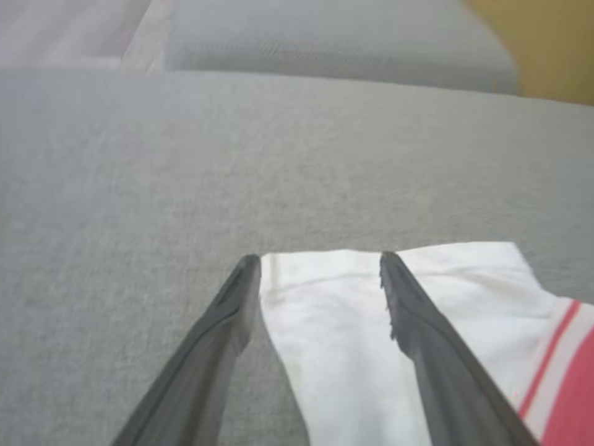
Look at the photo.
<question>For my depth test, please say which of the point at 409,140 and the point at 542,394 is the farther object.</question>
<answer>the point at 409,140</answer>
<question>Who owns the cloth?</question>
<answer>Can't tell from the photo.</answer>
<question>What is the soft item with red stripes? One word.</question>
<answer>Cloth</answer>
<question>Looking at this photo, is the point at 333,156 farther from the camera than the spot seen at 337,321?</question>
<answer>yes</answer>
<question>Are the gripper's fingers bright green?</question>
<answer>No, they're dark grey.</answer>
